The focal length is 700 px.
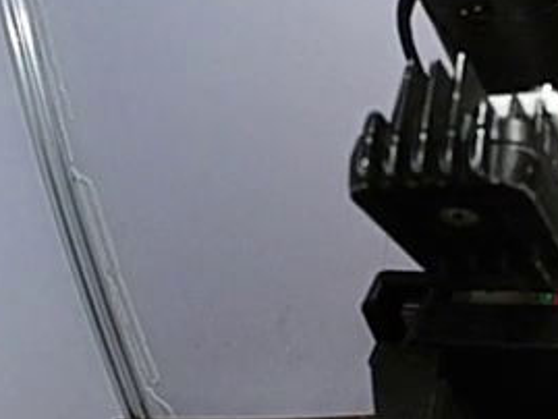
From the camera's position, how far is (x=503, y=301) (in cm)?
17.3

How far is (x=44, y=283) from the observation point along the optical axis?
90.8 centimetres

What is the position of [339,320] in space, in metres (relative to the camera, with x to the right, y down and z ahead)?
(0.073, 0.136, 0.843)

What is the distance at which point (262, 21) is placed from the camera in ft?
2.561

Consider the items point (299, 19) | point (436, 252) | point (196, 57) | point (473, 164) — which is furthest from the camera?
point (196, 57)

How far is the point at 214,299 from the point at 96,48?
0.366 m

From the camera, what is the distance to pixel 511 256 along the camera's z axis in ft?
0.432

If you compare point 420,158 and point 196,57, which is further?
point 196,57

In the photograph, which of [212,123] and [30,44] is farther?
[30,44]

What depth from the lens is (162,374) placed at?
0.988 meters

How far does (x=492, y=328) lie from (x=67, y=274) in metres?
0.862

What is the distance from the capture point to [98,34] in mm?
879

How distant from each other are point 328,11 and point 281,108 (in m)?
0.127

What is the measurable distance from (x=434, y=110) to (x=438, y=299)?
0.267 feet

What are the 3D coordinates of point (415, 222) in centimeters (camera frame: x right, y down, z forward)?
(2.5, 0.3, 12.6)

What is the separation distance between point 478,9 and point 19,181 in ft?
2.676

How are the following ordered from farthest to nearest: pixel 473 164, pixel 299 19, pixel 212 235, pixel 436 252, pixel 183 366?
pixel 183 366 → pixel 212 235 → pixel 299 19 → pixel 436 252 → pixel 473 164

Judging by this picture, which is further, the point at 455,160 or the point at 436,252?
the point at 436,252

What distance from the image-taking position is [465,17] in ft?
0.642

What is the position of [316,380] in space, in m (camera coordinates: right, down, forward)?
(0.047, 0.221, 0.882)

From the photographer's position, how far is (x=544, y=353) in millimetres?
156

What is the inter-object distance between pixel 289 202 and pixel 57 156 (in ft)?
1.142

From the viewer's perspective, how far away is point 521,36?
0.191m
